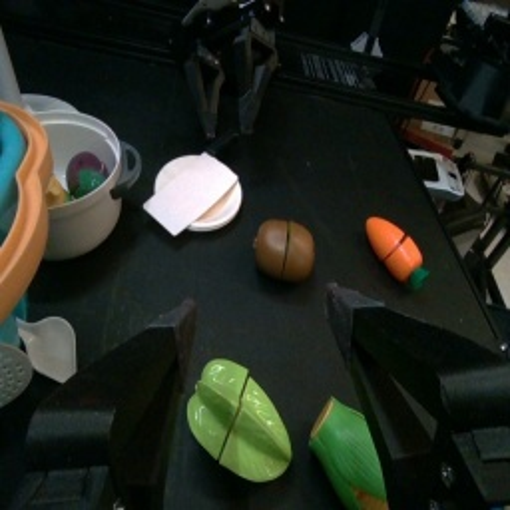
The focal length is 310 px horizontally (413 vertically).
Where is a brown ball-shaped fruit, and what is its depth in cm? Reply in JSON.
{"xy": [283, 250], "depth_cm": 32.3}
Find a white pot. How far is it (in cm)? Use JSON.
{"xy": [70, 182], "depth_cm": 33.2}
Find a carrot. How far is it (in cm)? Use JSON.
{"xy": [391, 246], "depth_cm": 36.8}
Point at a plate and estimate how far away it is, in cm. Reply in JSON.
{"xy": [174, 172], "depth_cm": 40.6}
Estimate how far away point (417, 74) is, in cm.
76.8
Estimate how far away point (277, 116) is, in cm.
54.8
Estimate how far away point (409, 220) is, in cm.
45.9
